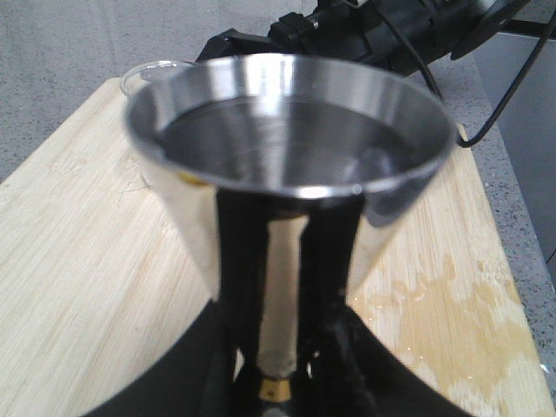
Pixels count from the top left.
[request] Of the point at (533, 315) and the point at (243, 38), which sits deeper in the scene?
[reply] The point at (243, 38).
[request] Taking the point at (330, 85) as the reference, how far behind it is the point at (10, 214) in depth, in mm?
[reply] 122mm.
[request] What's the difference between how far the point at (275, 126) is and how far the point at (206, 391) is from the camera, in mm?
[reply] 48mm.
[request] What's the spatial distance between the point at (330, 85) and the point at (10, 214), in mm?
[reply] 200mm.
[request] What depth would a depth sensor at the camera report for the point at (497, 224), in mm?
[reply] 268mm.
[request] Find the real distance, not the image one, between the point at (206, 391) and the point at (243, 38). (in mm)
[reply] 238mm.
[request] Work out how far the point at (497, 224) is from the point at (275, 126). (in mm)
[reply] 213mm.
